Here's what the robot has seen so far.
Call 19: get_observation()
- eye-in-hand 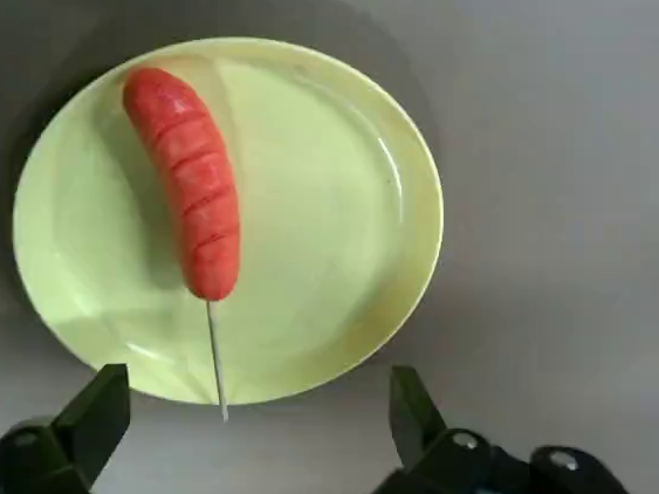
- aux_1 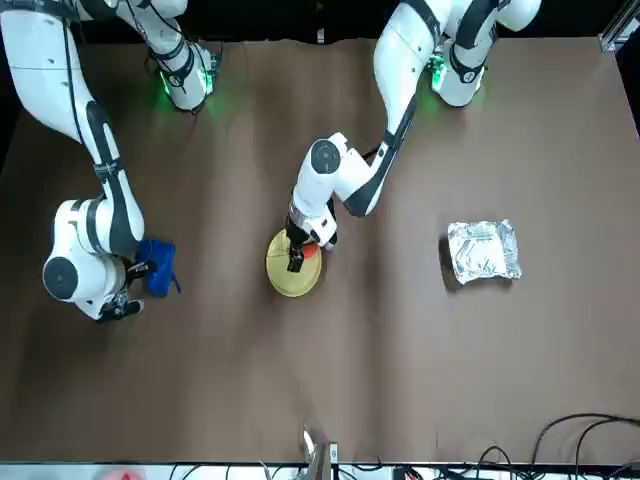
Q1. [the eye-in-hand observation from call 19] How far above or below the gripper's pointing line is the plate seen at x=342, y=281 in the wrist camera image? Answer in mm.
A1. 13 up

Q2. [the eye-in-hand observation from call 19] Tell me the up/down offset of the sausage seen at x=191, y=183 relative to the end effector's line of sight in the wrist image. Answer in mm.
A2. 65 up

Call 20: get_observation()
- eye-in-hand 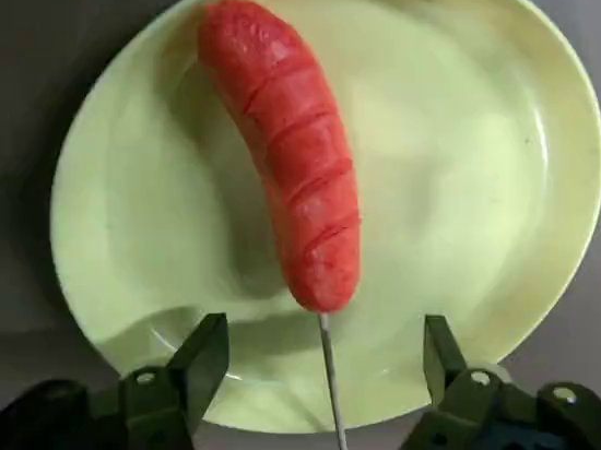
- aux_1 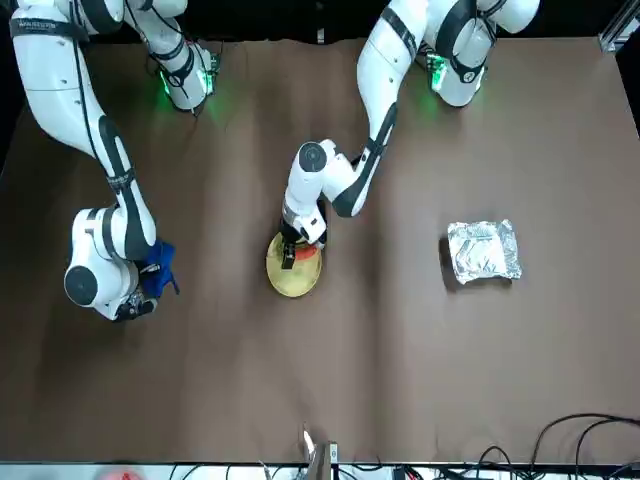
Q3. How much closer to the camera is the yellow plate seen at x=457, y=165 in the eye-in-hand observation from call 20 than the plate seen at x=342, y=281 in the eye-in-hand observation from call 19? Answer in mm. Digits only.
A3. 77

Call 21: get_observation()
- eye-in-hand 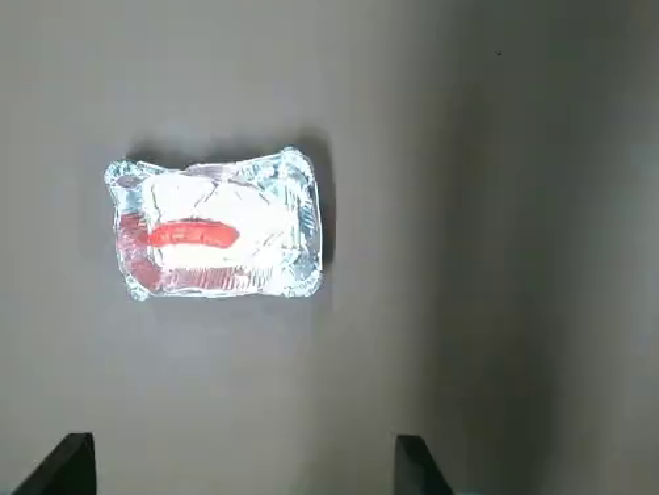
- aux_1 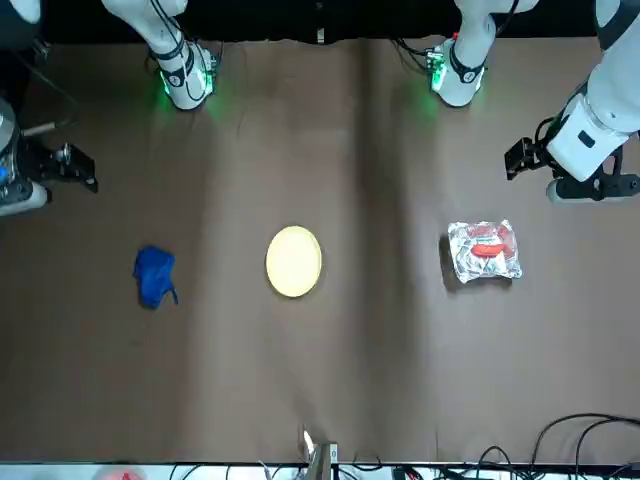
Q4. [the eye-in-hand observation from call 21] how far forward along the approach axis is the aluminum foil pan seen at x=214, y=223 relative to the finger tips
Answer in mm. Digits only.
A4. 426

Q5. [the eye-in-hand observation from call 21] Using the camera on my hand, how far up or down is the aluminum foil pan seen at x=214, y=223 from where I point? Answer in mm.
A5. 58 up

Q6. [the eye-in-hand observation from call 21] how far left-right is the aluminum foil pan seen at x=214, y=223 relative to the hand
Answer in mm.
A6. 67 left

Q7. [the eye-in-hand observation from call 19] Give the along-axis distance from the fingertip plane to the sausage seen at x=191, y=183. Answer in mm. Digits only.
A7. 25

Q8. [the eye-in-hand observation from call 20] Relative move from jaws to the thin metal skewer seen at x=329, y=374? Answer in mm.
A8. 0 right, 19 down and 4 forward

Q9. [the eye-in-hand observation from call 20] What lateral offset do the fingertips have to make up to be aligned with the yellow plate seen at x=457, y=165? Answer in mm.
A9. 48 right

